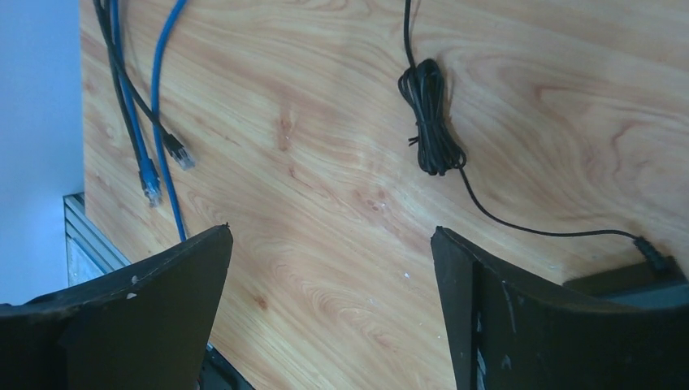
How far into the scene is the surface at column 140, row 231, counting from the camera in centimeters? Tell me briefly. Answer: The surface at column 140, row 231 sits about 43.3 cm away.
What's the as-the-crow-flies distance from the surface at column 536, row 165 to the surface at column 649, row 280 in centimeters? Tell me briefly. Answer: About 6.9 cm.
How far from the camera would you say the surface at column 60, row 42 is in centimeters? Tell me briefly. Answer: Approximately 41.8 cm.
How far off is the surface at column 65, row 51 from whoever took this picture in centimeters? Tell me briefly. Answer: Looks like 42.7 cm.
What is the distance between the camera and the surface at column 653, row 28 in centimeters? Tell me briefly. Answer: Close to 14.6 cm.
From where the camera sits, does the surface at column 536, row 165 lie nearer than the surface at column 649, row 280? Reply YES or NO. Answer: NO
